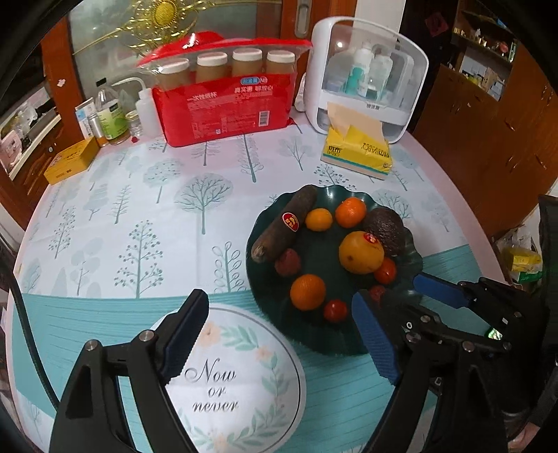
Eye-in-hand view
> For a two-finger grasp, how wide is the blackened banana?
I'd say 0.030 meters.
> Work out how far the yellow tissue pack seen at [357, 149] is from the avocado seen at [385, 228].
About 0.179 meters.
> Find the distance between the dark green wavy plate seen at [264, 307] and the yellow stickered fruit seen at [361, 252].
Estimated: 0.120 meters.
